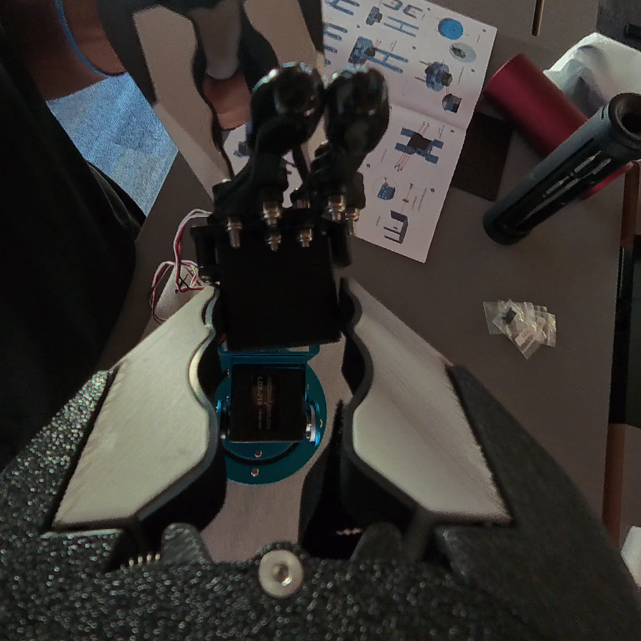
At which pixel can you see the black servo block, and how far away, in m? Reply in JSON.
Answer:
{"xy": [278, 287], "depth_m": 0.134}

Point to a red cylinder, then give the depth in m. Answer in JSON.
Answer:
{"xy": [525, 102], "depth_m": 0.533}

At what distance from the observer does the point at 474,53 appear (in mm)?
593

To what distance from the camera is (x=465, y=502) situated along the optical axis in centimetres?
6.6

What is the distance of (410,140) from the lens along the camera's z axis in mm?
532

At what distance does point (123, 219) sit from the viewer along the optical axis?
429 mm

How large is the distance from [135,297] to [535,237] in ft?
1.635

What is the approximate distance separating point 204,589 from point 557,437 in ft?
1.660

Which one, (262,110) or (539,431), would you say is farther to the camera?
(539,431)

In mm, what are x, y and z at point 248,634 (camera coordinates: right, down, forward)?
(-9, 37, 45)

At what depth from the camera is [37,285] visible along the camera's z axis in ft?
0.999

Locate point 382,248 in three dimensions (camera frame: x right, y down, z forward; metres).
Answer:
(0.072, -0.087, 0.485)

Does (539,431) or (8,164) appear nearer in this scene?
(8,164)

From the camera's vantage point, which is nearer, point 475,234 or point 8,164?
point 8,164

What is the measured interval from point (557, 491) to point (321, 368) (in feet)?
1.188

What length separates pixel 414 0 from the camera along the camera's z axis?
24.04 inches

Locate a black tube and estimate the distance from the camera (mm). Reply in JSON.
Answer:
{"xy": [565, 167], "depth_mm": 403}

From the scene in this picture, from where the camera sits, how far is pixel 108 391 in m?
0.082

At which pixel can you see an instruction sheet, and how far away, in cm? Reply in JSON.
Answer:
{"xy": [414, 102], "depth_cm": 54.7}

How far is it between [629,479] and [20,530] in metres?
0.578

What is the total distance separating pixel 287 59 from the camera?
0.562 feet
